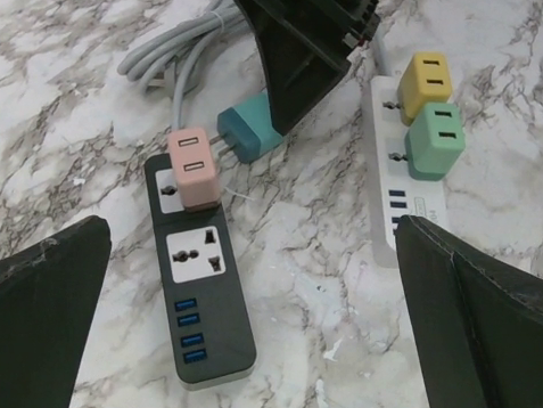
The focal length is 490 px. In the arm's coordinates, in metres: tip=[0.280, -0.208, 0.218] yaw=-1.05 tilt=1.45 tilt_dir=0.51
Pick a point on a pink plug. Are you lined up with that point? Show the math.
Pink plug: pixel (195, 168)
Where the gripper would land if lowered vertically: (240, 357)
Error right in the picture ~ -0.033 m
Error up in the picture ~ 0.100 m
Picture right, in the arm's axes = (cos(yaw), sin(yaw)) = (cos(-1.05), sin(-1.05)) = (0.498, -0.867)
Picture up, in the arm's axes = (-sin(yaw), cos(yaw)) = (0.867, 0.498)
Move = error right * picture right + error up * picture up = -0.033 * (0.498, -0.867) + 0.100 * (0.867, 0.498) = (0.070, 0.078) m
New position = tip + move = (0.280, -0.208) + (0.070, 0.078) = (0.350, -0.130) m
Distance to move = sqrt(0.070**2 + 0.078**2) = 0.105 m
Lined up (within 0.02 m)? 0.105 >= 0.02, so no
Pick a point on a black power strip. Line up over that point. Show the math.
Black power strip: pixel (199, 280)
Where the gripper would land if lowered vertically: (240, 357)
Error right in the picture ~ -0.028 m
Error up in the picture ~ 0.046 m
Picture right, in the arm's axes = (cos(yaw), sin(yaw)) = (cos(-1.05), sin(-1.05)) = (0.498, -0.867)
Picture up, in the arm's axes = (-sin(yaw), cos(yaw)) = (0.867, 0.498)
Move = error right * picture right + error up * picture up = -0.028 * (0.498, -0.867) + 0.046 * (0.867, 0.498) = (0.026, 0.047) m
New position = tip + move = (0.280, -0.208) + (0.026, 0.047) = (0.306, -0.161) m
Distance to move = sqrt(0.026**2 + 0.047**2) = 0.054 m
Lined up to begin with (within 0.02 m)? 0.054 >= 0.02, so no
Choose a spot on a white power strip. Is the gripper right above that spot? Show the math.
White power strip: pixel (401, 189)
Where the gripper would land if lowered vertically: (240, 357)
Error right in the picture ~ 0.114 m
Error up in the picture ~ 0.119 m
Picture right, in the arm's axes = (cos(yaw), sin(yaw)) = (cos(-1.05), sin(-1.05)) = (0.498, -0.867)
Picture up, in the arm's axes = (-sin(yaw), cos(yaw)) = (0.867, 0.498)
Move = error right * picture right + error up * picture up = 0.114 * (0.498, -0.867) + 0.119 * (0.867, 0.498) = (0.160, -0.040) m
New position = tip + move = (0.280, -0.208) + (0.160, -0.040) = (0.440, -0.248) m
Distance to move = sqrt(0.160**2 + (-0.040)**2) = 0.165 m
Lined up (within 0.02 m)? 0.165 >= 0.02, so no
